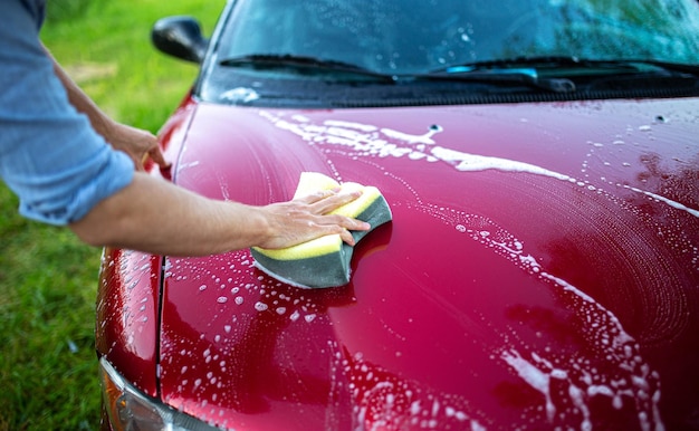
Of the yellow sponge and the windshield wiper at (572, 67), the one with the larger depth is the windshield wiper.
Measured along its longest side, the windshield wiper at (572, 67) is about 51 centimetres.
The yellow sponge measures 12 centimetres across.
